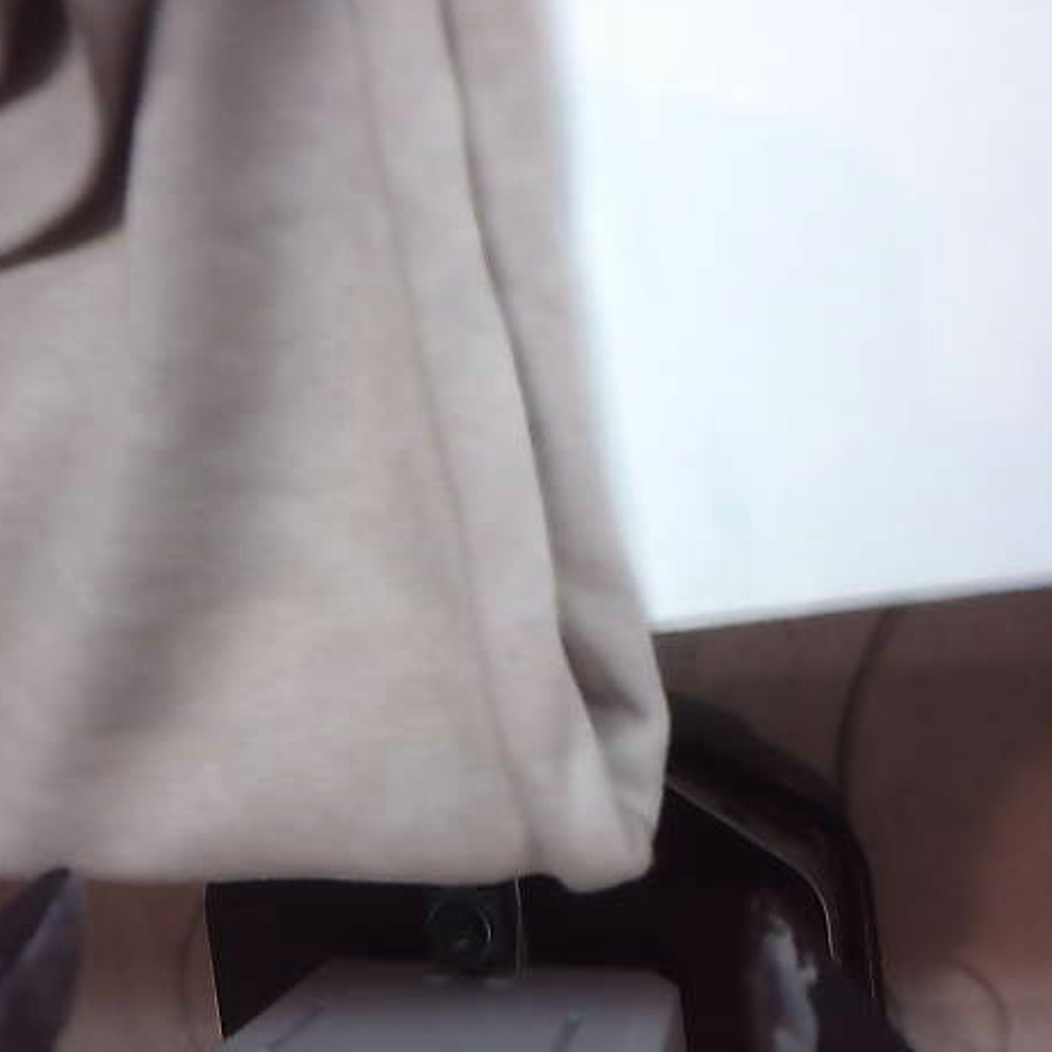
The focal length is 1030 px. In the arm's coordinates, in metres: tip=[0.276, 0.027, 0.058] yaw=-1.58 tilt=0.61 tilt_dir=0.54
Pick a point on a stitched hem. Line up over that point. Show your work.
Stitched hem: at (491, 530)
Where the gripper would land: (486, 837)
Error right in the image ≈ -0.004 m
Error up in the image ≈ 0.033 m
Image right, in the arm's axes = (cos(yaw), sin(yaw)) = (cos(-1.58), sin(-1.58)) = (-0.009, -1.000)
Image up, in the arm's axes = (-sin(yaw), cos(yaw)) = (1.000, -0.009)
Move = error right * image right + error up * image up = -0.004 * (-0.009, -1.000) + 0.033 * (1.000, -0.009) = (0.033, 0.004) m
Goal = tip + move = (0.276, 0.027) + (0.033, 0.004) = (0.309, 0.031) m
Distance to move = sqrt(0.033^2 + 0.004^2) = 0.033 m
Lined up already (within 0.02 m)? 0.033 >= 0.02, so no
